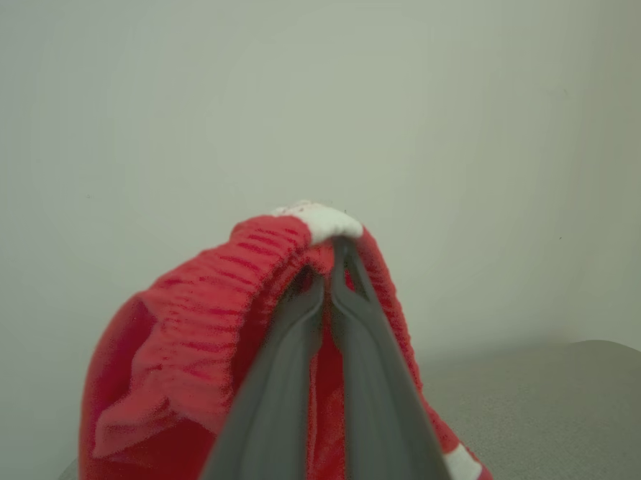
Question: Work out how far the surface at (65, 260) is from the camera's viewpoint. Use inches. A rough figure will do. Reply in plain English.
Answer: Roughly 17 inches.

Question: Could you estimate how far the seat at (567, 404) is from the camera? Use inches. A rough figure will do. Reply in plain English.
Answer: The depth is 18 inches.

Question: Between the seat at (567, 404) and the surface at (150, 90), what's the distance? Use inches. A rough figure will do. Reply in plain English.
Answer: 25 inches

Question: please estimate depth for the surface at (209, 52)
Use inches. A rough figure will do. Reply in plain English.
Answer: I'd say 15 inches.

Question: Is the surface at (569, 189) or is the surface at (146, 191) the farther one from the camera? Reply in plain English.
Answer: The surface at (569, 189) is the more distant one.

